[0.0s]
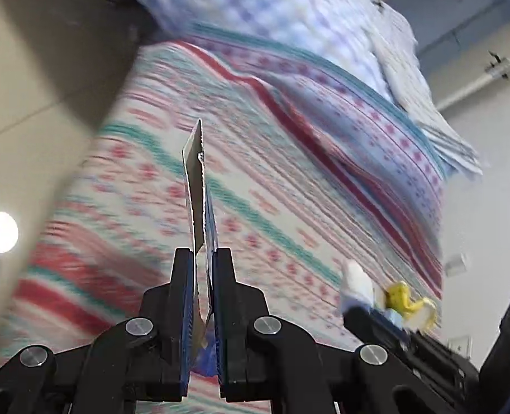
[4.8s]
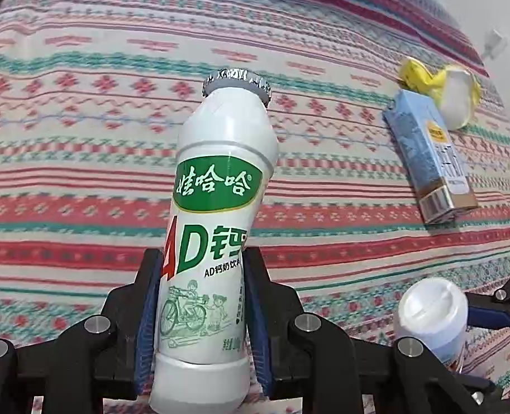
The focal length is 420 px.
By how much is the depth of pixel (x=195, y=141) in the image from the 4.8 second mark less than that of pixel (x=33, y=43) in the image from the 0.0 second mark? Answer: 17.4 in
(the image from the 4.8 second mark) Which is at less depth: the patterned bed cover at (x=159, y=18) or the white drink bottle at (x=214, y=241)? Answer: The white drink bottle
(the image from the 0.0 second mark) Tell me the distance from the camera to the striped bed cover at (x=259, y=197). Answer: About 13.4 in
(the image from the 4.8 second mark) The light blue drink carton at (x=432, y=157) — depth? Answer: About 10.2 in
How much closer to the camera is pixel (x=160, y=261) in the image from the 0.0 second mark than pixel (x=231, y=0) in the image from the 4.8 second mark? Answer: 2.9 in
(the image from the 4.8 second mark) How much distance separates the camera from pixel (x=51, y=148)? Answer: About 7.4 in
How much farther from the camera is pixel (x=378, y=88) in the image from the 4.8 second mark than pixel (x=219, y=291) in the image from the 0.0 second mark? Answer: 9.6 in
